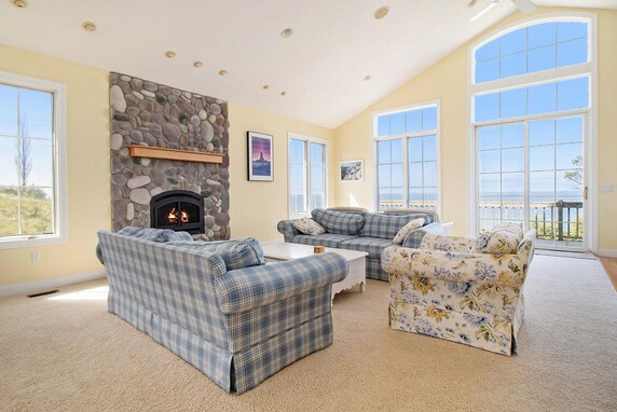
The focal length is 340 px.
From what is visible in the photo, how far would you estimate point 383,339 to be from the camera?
252 cm

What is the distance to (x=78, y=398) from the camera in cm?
187

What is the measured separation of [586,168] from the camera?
5460 millimetres

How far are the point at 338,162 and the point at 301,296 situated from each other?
6194 millimetres

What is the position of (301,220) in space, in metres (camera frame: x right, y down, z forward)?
(-0.10, 0.22, 5.15)

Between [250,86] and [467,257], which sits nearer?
[467,257]

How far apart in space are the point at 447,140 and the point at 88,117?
585 centimetres

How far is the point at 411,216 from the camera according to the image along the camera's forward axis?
4.66m

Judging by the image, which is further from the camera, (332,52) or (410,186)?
(410,186)

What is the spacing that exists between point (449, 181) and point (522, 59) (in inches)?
94.0

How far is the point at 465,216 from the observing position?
20.9 ft

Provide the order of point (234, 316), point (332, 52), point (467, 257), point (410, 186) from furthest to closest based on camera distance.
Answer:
1. point (410, 186)
2. point (332, 52)
3. point (467, 257)
4. point (234, 316)

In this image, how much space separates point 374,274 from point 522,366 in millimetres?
2137

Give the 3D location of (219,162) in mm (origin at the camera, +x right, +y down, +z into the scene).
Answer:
(-1443, -710, 5577)

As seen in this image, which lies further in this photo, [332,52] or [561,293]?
[332,52]

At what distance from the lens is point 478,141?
638 cm

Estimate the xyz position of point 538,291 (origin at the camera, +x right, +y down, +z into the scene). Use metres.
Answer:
(2.43, 0.90, 3.60)

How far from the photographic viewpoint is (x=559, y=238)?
5841 mm

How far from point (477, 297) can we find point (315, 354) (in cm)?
116

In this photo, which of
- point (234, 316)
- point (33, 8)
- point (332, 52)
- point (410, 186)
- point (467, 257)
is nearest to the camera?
point (234, 316)

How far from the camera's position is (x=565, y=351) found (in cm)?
229

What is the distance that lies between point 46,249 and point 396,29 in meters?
5.50

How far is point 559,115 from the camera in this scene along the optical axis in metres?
5.62
